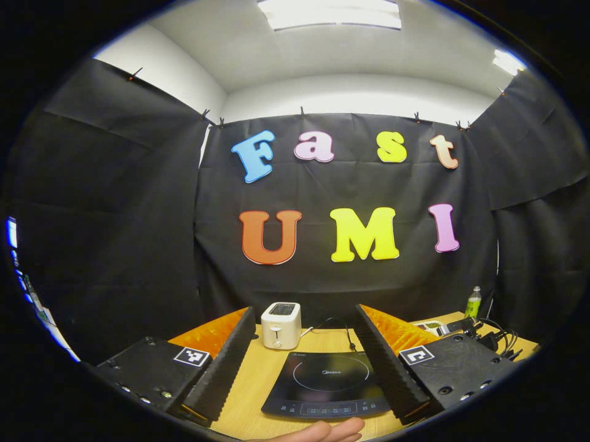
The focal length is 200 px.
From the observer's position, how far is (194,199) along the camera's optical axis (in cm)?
102.0

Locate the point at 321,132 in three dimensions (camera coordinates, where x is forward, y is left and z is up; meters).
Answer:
(1.057, -0.148, 0.603)

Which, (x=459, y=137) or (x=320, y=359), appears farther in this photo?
(x=459, y=137)

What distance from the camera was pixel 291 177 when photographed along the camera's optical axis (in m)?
1.031

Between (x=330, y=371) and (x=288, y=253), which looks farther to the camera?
(x=288, y=253)

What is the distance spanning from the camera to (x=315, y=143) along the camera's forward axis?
3.447 ft

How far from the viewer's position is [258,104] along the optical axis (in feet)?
5.433

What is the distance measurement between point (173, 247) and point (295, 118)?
1.109 m

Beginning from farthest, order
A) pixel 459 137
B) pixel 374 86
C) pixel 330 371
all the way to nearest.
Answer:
pixel 374 86
pixel 459 137
pixel 330 371

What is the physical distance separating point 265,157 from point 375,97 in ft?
3.811

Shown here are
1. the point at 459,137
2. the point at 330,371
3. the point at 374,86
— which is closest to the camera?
the point at 330,371

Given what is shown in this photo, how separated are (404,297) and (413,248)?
0.897 ft

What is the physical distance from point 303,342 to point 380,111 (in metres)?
1.700

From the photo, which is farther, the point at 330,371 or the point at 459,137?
the point at 459,137

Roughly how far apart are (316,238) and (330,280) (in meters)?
0.237

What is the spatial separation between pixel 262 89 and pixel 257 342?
2.472 m

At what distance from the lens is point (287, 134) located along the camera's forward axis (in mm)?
1092

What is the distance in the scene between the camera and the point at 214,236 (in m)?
0.977

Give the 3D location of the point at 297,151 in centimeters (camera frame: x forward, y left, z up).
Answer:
(106.0, -1.2, 44.8)

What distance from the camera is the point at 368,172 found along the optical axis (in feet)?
3.134

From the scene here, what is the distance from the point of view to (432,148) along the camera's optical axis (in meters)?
0.878

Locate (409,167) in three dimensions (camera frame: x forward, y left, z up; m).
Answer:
(0.912, -0.625, 0.337)

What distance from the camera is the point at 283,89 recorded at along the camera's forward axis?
1633 millimetres
